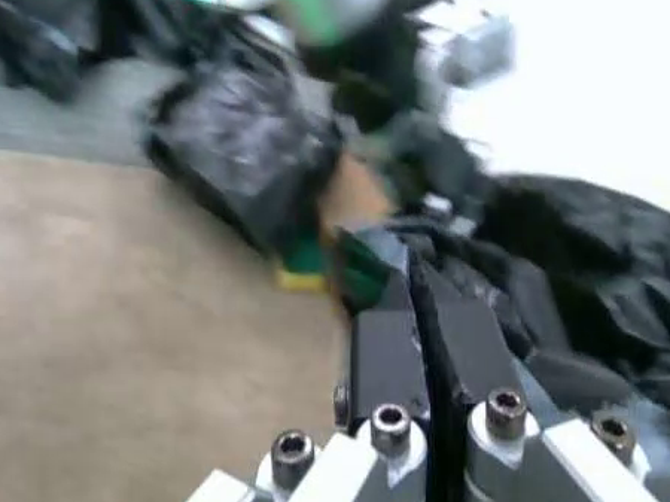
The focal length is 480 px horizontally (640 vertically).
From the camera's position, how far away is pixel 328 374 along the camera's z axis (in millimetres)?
656

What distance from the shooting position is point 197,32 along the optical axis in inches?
30.57

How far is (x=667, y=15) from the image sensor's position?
1.722 ft

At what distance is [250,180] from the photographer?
0.661m

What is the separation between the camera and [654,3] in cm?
53.8
